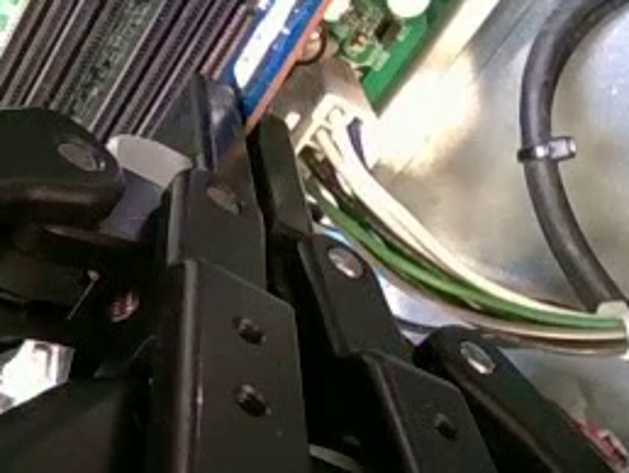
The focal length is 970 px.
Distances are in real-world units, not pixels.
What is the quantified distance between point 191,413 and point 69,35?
10.6 cm

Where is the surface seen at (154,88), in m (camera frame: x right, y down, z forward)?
(-0.029, -0.027, 0.174)

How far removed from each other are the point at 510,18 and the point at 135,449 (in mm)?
138

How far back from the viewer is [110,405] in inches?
3.31

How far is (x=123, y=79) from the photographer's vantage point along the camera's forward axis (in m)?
0.172

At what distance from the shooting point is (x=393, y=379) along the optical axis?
3.97 inches

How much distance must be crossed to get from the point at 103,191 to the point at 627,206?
0.148 meters

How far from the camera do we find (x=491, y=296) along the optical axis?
15.3cm

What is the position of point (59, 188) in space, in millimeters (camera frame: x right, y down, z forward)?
(-28, -5, 103)

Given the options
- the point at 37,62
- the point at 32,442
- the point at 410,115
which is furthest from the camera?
the point at 410,115

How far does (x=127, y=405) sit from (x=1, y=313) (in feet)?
0.096

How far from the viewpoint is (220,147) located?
137 mm

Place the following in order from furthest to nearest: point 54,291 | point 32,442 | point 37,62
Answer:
1. point 37,62
2. point 54,291
3. point 32,442

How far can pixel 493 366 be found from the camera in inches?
4.83

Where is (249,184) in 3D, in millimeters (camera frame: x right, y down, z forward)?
(-9, -7, 131)

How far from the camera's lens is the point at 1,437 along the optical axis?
74 millimetres

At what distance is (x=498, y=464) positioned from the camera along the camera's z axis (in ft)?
0.365

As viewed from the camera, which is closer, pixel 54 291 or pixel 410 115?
pixel 54 291

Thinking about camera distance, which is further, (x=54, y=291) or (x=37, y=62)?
(x=37, y=62)

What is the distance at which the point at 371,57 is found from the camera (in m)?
0.183

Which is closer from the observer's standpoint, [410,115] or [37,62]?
[37,62]

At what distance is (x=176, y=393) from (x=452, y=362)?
0.157 ft

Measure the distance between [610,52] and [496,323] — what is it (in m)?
0.079
